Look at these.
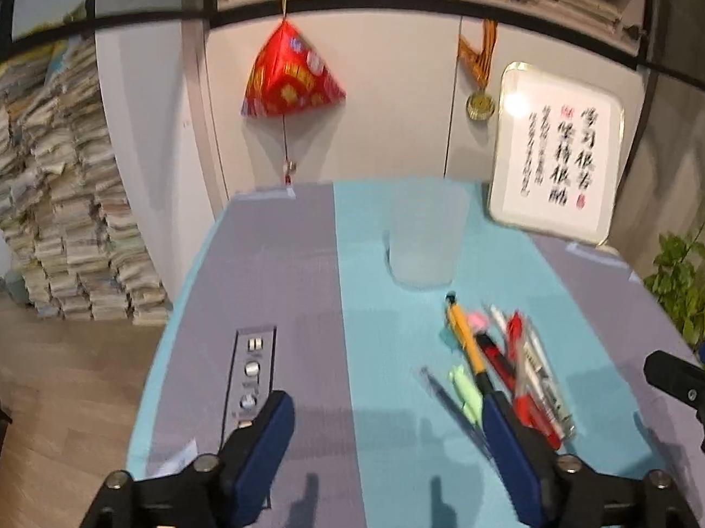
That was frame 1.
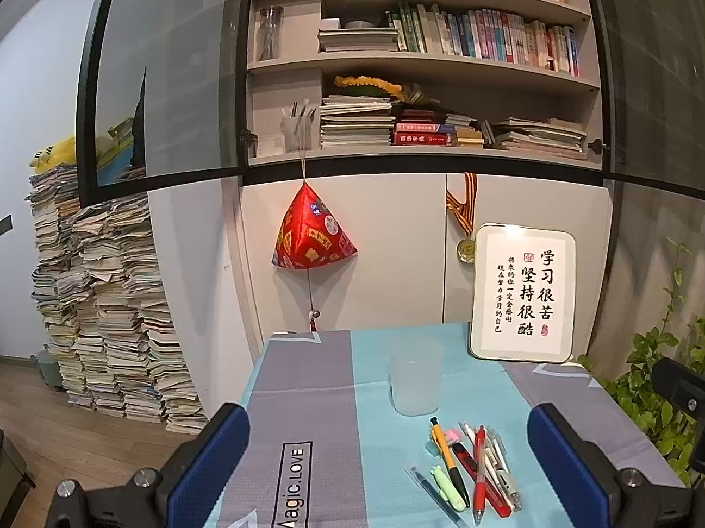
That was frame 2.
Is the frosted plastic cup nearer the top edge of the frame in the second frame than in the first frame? no
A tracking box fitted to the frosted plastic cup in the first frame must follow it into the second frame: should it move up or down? down
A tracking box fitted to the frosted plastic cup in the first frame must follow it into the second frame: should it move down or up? down
